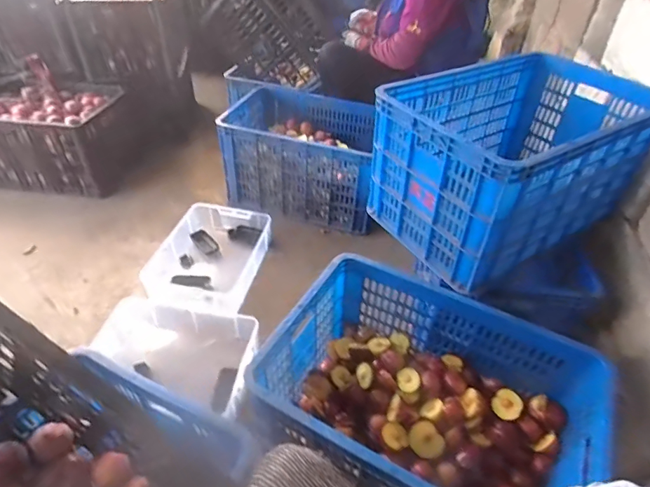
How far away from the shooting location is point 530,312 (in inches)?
35.38

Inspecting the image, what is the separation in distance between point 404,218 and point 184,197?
0.93 metres

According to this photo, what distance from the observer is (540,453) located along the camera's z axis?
0.78 metres

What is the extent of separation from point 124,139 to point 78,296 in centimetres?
82.9

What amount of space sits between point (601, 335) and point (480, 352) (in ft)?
1.15

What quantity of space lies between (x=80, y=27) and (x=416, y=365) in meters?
1.61

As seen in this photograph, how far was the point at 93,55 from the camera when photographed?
5.171 feet

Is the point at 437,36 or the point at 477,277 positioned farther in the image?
the point at 437,36

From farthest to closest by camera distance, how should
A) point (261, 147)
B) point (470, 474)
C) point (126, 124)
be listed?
1. point (126, 124)
2. point (261, 147)
3. point (470, 474)

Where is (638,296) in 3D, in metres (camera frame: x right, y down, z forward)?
(0.678, 0.115, 0.894)

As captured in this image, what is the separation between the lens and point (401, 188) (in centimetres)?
88.6

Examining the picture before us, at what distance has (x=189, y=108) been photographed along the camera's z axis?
1.75m

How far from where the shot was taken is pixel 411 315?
905 mm

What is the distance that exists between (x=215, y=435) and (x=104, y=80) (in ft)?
4.93

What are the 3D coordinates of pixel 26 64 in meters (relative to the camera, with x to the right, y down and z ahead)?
(-1.154, -0.692, 1.634)

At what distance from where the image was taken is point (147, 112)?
172.1 centimetres

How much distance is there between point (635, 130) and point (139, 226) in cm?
135.6

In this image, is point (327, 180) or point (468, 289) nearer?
point (468, 289)

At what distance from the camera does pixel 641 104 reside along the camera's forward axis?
880 mm

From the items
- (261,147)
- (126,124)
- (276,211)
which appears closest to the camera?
(261,147)

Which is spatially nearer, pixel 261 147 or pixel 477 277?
pixel 477 277

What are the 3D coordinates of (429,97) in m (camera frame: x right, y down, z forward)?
(0.237, -0.330, 0.940)

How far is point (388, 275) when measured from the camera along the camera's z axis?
2.865 feet
